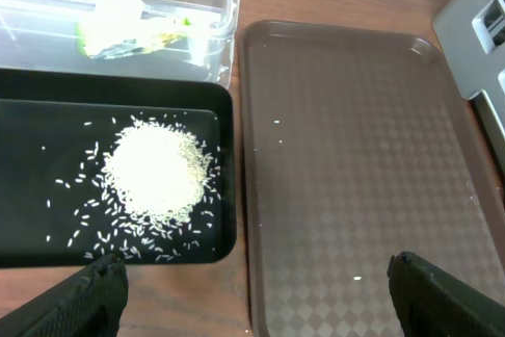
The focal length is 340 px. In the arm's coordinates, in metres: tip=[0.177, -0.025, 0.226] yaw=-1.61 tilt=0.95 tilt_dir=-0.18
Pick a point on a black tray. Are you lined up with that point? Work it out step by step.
Black tray: at (7, 136)
Where the gripper would land if lowered straight down: (202, 308)
Offset right in the picture ≈ -0.204 m
Offset up in the picture ≈ 0.150 m
Picture right, in the arm's axes = (cos(yaw), sin(yaw)) = (cos(-1.61), sin(-1.61)) = (-0.039, -0.999)
Picture up, in the arm's axes = (-sin(yaw), cos(yaw)) = (0.999, -0.039)
Move = offset right × picture right + offset up × picture up = -0.204 × (-0.039, -0.999) + 0.150 × (0.999, -0.039) = (0.158, 0.198) m
New position = tip + move = (0.177, -0.025) + (0.158, 0.198) = (0.335, 0.173) m
Length of the move = √(0.158² + 0.198²) = 0.253 m
Lined up (within 0.02 m)? 0.253 ≥ 0.02, so no
